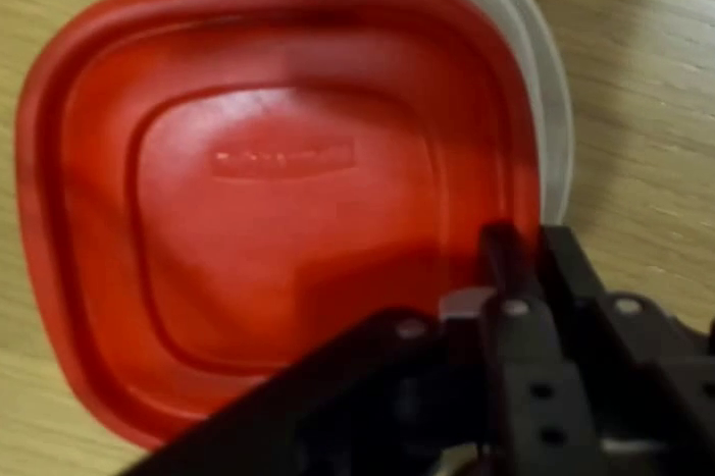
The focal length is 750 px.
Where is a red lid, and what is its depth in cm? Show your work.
Location: (276, 122)
Edge pixels: (29, 270), (504, 45)
Span in pixels = √((504 - 29)² + (270 - 45)²) = 526 px
Real span ≈ 12.5 cm
Depth = focal length · real span / span in pixels = 750 · 12.5 / 526 = 17.8 cm
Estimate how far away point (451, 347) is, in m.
0.125
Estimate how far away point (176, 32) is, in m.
0.166
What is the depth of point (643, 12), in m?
0.233
